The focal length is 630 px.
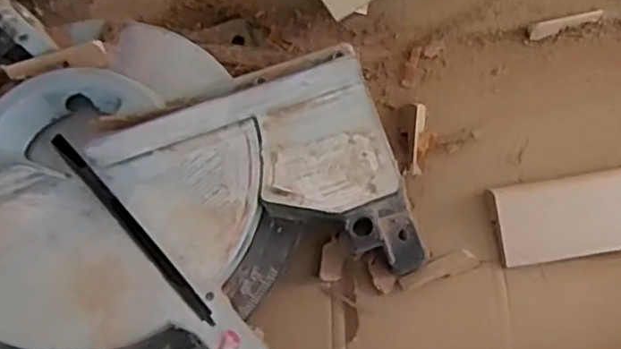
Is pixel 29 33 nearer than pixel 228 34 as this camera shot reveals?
Yes

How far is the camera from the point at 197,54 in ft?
1.689

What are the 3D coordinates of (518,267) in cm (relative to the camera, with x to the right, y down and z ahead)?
(17.6, 7.8, 50.9)

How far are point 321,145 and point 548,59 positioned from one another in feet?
0.742

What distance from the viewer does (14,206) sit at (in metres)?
0.515

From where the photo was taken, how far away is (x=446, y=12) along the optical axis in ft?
1.859

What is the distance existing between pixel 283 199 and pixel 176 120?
9.3 centimetres

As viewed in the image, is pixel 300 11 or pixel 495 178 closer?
pixel 495 178

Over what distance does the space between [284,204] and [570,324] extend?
25.3cm

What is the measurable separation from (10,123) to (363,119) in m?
0.253

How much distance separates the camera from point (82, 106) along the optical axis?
0.516 meters

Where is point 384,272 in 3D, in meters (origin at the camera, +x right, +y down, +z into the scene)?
(0.064, 0.083, 0.527)

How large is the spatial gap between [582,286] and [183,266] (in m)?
0.318

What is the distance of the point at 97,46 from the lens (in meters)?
0.522

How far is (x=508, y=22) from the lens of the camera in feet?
1.820

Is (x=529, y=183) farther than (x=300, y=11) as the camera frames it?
No

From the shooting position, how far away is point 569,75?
535mm

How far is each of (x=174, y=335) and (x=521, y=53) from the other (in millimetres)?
373

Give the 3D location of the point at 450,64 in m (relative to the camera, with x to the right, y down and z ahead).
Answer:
(0.129, -0.099, 0.561)

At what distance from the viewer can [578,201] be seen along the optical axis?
49.3 centimetres

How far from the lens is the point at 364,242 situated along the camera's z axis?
46.7 cm
